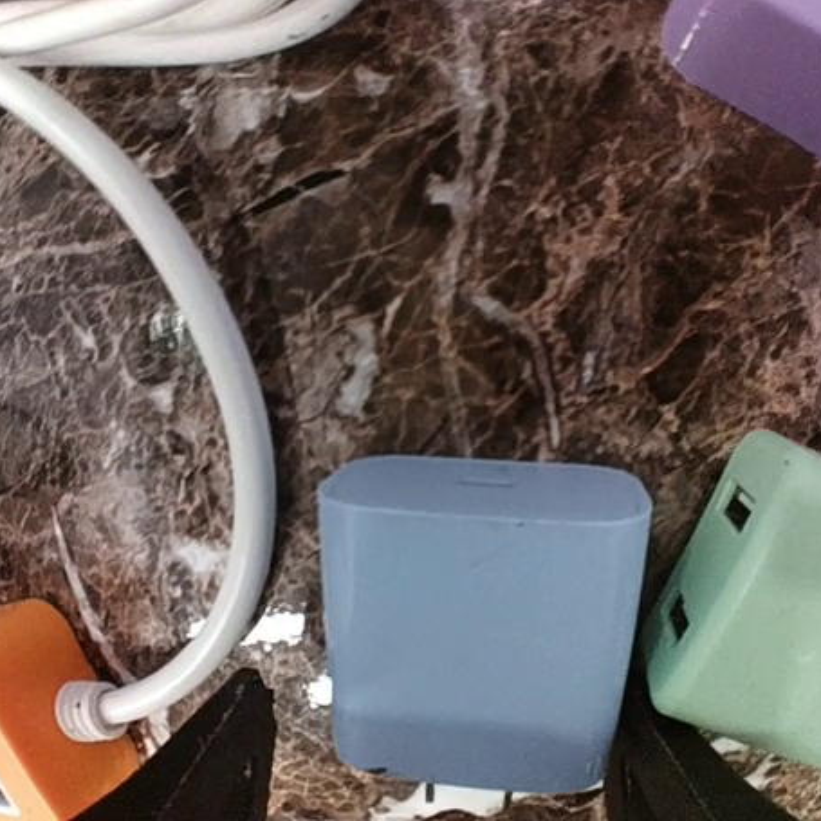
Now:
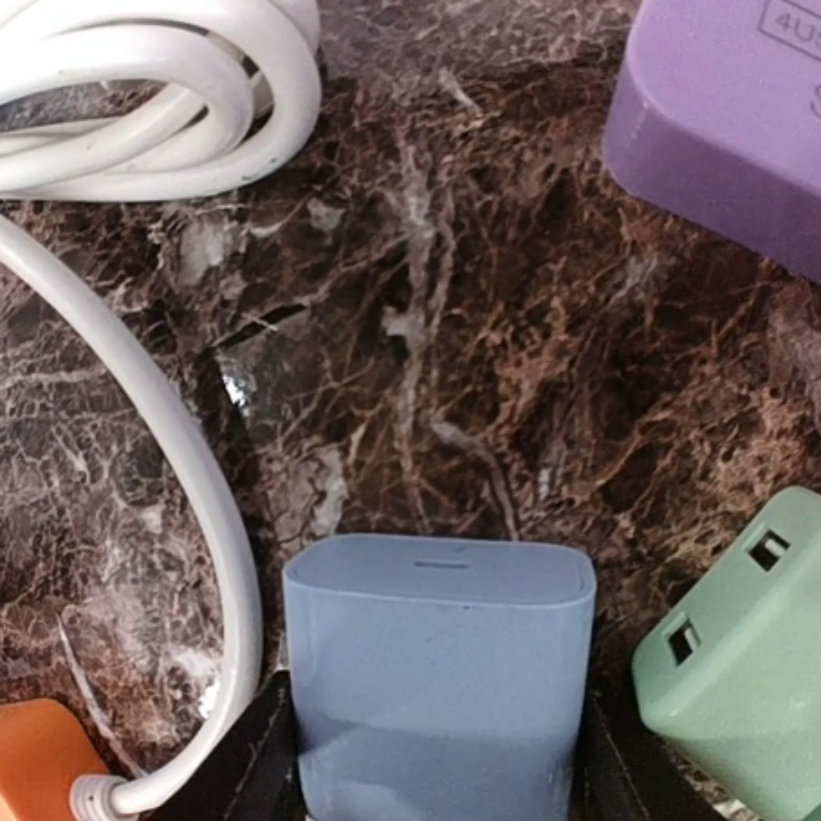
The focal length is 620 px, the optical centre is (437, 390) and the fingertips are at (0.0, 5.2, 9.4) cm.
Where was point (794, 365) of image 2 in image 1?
out of view
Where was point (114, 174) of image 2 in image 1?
[151, 32]
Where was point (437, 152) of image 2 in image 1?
[493, 26]
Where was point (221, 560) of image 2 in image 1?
[238, 447]
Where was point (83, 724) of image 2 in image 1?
[73, 626]
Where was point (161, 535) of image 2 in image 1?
[171, 414]
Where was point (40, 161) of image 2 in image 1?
[74, 17]
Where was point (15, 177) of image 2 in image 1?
[46, 35]
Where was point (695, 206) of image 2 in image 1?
[756, 96]
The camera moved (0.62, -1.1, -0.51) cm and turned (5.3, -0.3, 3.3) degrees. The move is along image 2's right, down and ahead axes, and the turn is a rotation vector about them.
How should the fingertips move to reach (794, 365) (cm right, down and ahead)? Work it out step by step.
Same point in image 1: out of view, so can't triangulate
Estimated depth ≈ 8.8 cm
Right of the camera ≈ 5.7 cm
Down from the camera ≈ -0.4 cm
From the fingertips = (right, down, depth) − fingertips = (5.7, -0.4, 8.8) − (0.0, 5.2, 9.4) = (5.7, -5.6, -0.6) cm
If I closed now, would that point be between the fingertips? no
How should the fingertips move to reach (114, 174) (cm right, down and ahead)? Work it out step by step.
Same point in image 1: (151, 32)
Lens distortion: too large to triangulate
Estimated depth ≈ 9.7 cm
Right of the camera ≈ -5.8 cm
Down from the camera ≈ -3.9 cm
From the fingertips = (right, down, depth) − fingertips = (-5.8, -3.9, 9.7) − (0.0, 5.2, 9.4) = (-5.8, -9.1, 0.3) cm
If I closed now, would that point be between the fingertips? no
